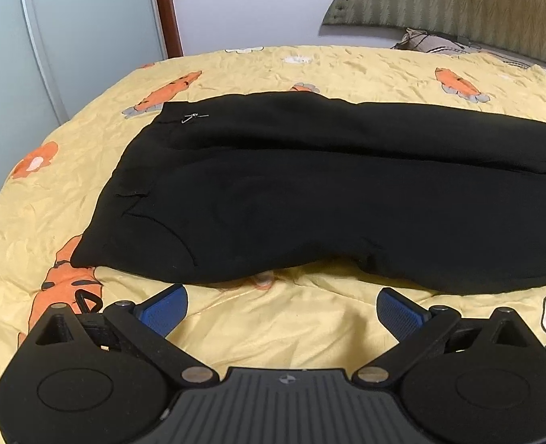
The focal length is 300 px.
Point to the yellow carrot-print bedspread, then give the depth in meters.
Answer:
(330, 68), 0.535 meters

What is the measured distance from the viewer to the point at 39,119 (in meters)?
0.627

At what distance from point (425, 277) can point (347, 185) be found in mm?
101

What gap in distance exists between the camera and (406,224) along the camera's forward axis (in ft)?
0.658

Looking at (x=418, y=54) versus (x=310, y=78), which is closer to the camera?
(x=310, y=78)

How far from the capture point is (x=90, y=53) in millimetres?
787

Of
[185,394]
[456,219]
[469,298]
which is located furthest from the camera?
[456,219]

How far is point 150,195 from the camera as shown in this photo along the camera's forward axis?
277 millimetres

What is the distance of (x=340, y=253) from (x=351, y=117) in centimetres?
20.2

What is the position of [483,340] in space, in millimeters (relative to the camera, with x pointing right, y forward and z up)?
(61, 67, -35)

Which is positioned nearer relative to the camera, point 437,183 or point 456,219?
point 456,219

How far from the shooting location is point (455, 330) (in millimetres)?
81

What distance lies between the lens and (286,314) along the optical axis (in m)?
0.183

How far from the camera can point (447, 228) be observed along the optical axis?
194 mm

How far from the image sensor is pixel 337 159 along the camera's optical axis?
0.269 m

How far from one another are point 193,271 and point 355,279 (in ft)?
0.369

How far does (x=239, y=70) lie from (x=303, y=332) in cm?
56.0

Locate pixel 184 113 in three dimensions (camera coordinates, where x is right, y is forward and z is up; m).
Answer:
(-0.129, 0.402, 0.155)
